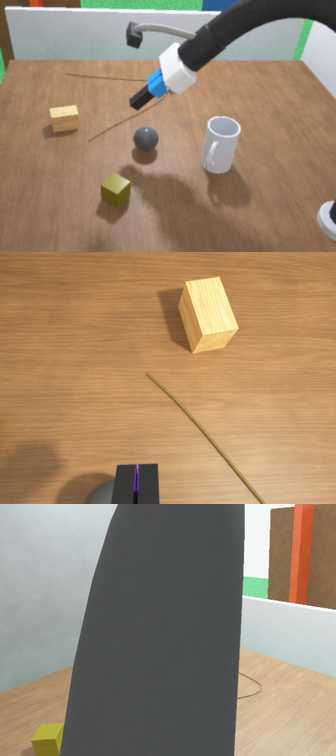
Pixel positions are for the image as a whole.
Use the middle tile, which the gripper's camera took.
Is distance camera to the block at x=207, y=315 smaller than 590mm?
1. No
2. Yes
2
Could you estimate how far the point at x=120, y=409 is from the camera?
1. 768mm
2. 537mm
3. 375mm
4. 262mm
4
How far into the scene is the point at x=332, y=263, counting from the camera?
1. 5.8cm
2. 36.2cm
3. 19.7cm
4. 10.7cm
2
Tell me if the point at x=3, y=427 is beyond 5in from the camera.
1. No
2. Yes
2
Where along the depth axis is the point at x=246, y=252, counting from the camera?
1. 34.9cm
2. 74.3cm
1
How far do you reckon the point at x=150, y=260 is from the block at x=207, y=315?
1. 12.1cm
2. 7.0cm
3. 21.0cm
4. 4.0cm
1
